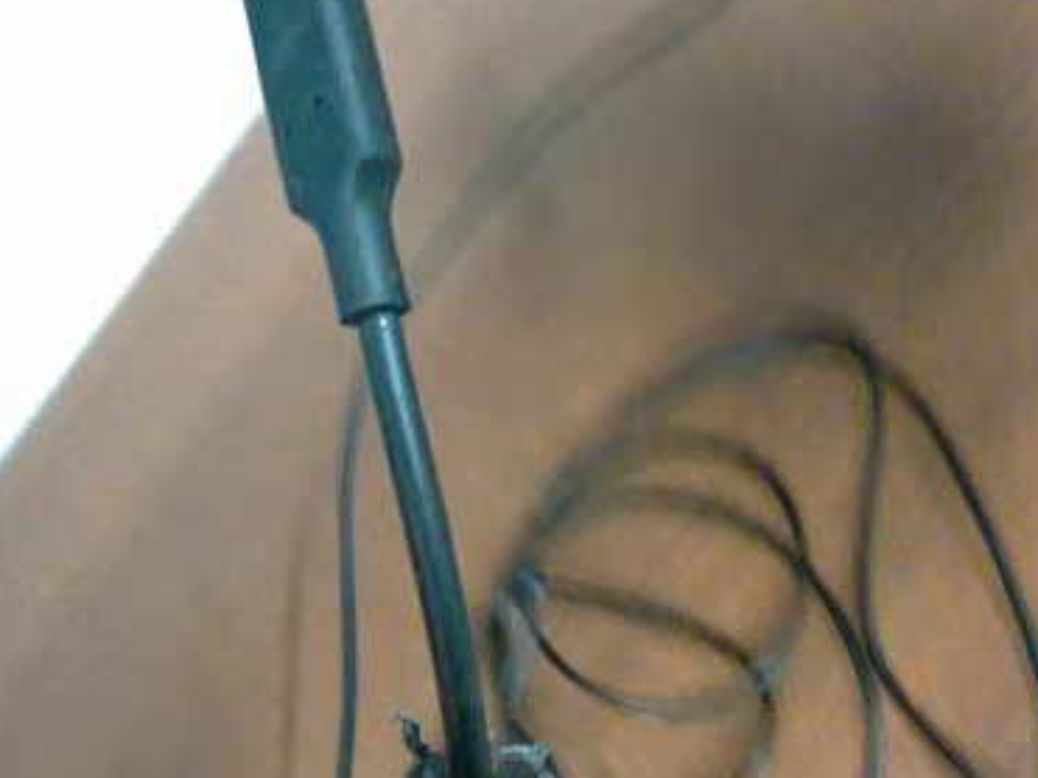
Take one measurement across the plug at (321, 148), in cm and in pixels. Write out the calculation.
Physical span ≈ 1.2 cm
Edge pixels: (277, 159), (391, 131)
Span in the image = √((391 - 277)² + (159 - 131)²) = 117 px
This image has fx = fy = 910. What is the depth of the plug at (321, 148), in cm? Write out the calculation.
Depth = focal length · physical span / span in the image = 910 · 1.2 / 117 = 9.3 cm
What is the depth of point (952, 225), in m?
0.31
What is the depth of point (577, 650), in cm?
32.2
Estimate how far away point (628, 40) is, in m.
0.41
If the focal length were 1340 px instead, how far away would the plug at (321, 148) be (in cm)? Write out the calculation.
Depth = focal length · physical span / span in the image = 1340 · 1.2 / 117 = 13.7 cm
